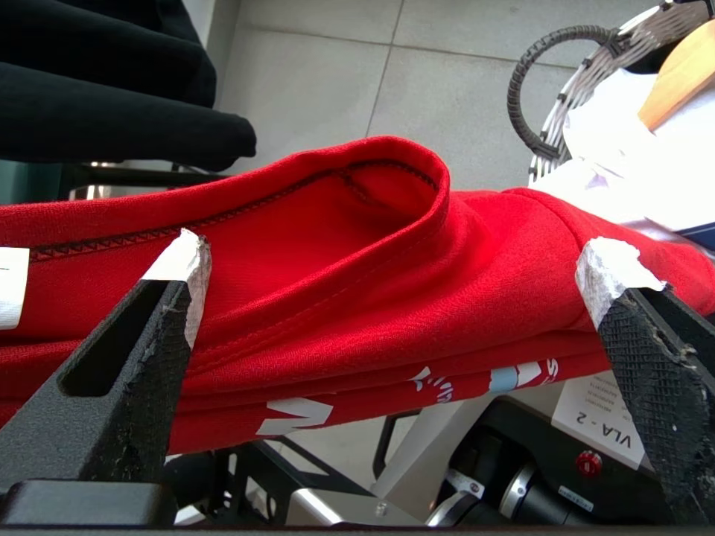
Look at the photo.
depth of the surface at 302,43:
125.6 cm
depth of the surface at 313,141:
123.0 cm
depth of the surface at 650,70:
48.9 cm
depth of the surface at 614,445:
55.1 cm
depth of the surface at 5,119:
36.1 cm
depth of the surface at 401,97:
105.6 cm
